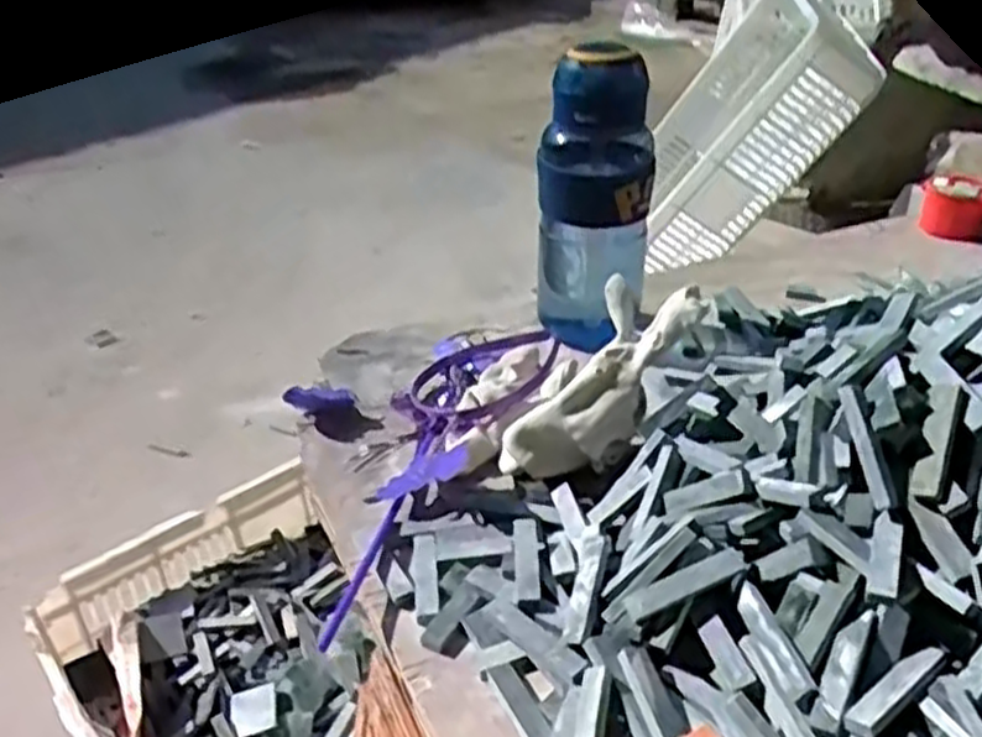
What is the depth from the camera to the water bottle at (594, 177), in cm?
62.9
